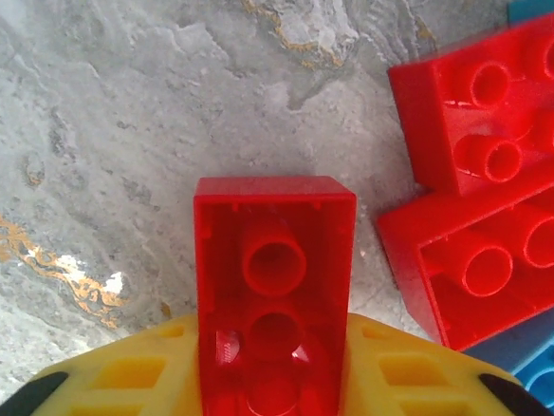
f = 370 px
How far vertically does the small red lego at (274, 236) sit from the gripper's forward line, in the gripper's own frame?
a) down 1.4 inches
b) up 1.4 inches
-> b)
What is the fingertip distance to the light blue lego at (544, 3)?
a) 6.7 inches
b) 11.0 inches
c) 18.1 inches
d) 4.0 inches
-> d)
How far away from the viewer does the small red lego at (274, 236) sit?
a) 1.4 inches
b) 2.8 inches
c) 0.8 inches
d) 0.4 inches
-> b)
